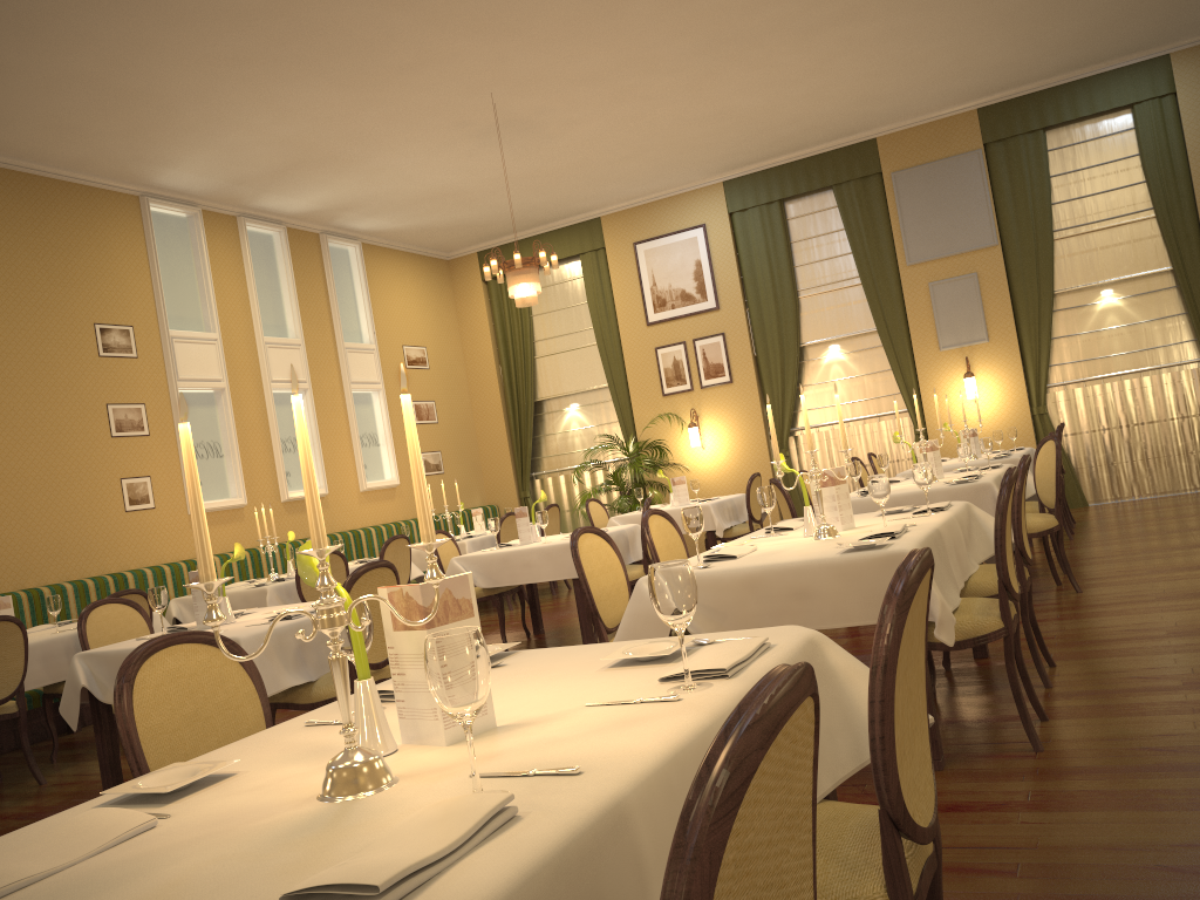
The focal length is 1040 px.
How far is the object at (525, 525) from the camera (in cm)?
763.7
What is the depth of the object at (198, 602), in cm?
489.3
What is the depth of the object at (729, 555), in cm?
416.0
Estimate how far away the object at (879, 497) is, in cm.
411.6
